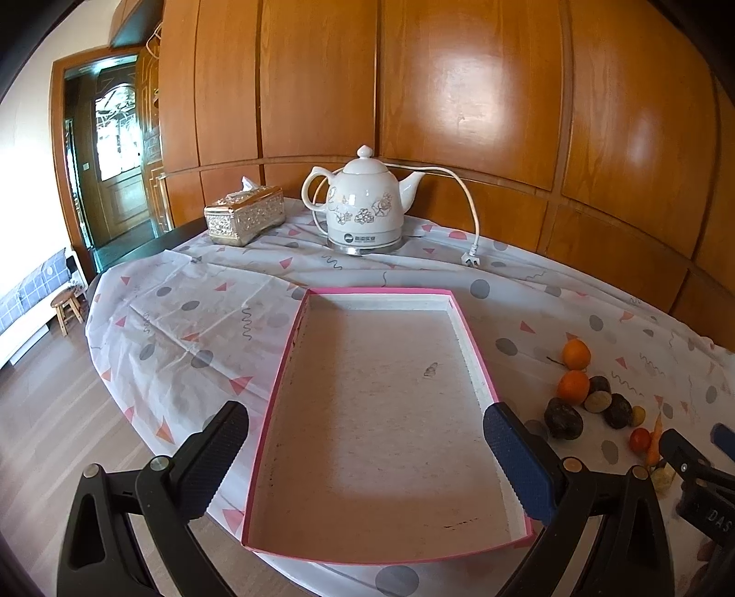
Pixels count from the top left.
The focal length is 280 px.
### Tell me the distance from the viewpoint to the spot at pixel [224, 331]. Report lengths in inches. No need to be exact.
13

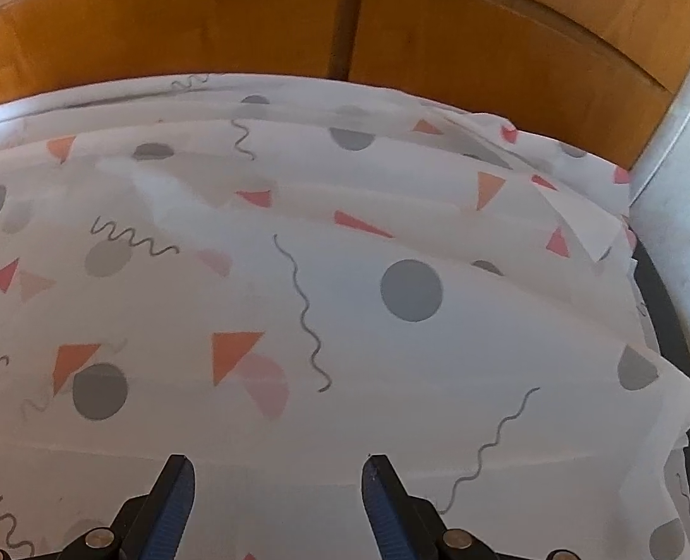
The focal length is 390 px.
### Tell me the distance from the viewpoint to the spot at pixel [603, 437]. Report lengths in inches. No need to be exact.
7

